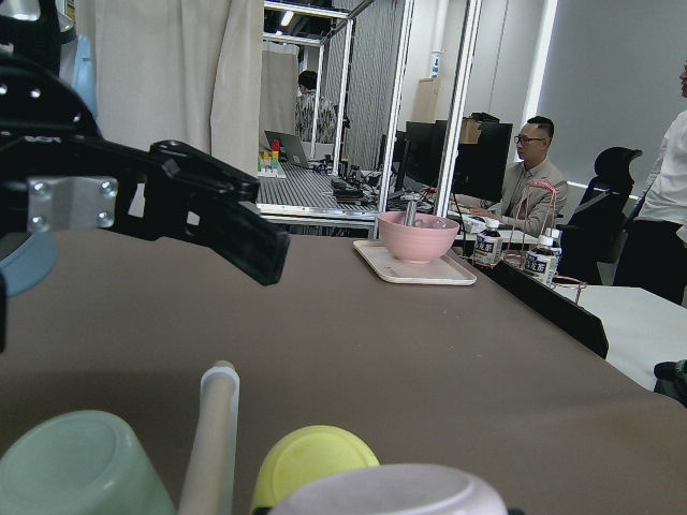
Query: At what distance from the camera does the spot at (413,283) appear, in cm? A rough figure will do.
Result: Roughly 103 centimetres.
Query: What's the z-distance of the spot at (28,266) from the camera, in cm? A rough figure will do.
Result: Roughly 26 centimetres.
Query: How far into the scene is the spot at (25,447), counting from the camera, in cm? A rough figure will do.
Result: Roughly 21 centimetres.
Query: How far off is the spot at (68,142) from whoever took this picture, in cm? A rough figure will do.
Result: Roughly 19 centimetres.
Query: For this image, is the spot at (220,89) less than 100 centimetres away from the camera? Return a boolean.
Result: False
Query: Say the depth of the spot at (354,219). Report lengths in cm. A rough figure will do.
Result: Roughly 198 centimetres.
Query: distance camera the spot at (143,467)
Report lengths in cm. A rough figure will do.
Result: Roughly 22 centimetres.
